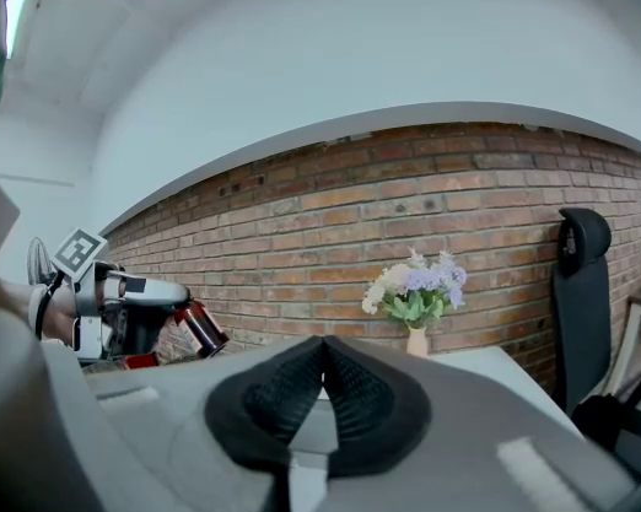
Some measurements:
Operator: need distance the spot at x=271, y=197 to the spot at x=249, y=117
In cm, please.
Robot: 26.5
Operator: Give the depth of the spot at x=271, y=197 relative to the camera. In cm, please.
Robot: 60.7
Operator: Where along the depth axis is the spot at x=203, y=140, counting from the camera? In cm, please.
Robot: 50.2
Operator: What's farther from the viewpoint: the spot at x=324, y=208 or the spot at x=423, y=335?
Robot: spot at x=324, y=208
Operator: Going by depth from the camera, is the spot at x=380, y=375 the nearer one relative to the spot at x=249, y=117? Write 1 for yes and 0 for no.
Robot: 1
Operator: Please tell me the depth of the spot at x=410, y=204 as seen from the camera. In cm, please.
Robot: 47.8
